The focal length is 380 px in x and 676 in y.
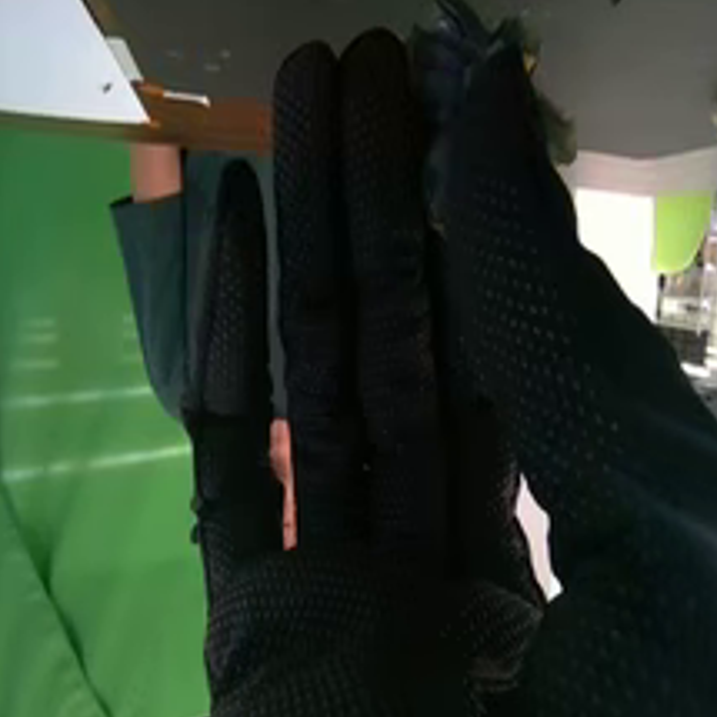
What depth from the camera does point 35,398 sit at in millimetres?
1085

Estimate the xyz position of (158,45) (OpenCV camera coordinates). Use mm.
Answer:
(-91, -80, 173)

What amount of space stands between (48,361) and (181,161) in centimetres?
72.7

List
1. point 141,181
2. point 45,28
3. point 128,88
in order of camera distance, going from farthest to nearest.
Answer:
1. point 141,181
2. point 128,88
3. point 45,28

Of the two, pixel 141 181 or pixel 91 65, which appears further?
pixel 141 181

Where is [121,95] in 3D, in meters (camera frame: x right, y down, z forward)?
(-0.143, -0.089, 0.229)

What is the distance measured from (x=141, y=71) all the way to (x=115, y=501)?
4.051 ft

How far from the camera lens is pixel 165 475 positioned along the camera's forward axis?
1239mm

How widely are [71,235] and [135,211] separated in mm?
584

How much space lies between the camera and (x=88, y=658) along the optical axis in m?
1.219

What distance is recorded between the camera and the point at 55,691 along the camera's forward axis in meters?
1.192

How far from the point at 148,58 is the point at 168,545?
128.6 centimetres

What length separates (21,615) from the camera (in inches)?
44.69

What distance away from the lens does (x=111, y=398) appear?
1.156 metres

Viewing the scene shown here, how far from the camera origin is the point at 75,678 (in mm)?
1210

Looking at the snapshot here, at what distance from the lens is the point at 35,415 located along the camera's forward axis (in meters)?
1.090

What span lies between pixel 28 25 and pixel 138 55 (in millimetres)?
39

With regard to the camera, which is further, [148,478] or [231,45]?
[148,478]

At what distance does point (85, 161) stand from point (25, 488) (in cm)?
55.9

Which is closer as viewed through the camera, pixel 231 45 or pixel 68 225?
pixel 231 45

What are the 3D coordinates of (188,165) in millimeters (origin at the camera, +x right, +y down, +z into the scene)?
(-310, -199, 693)

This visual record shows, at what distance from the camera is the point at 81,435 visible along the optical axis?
44.82 inches

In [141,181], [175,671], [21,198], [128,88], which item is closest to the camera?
[128,88]
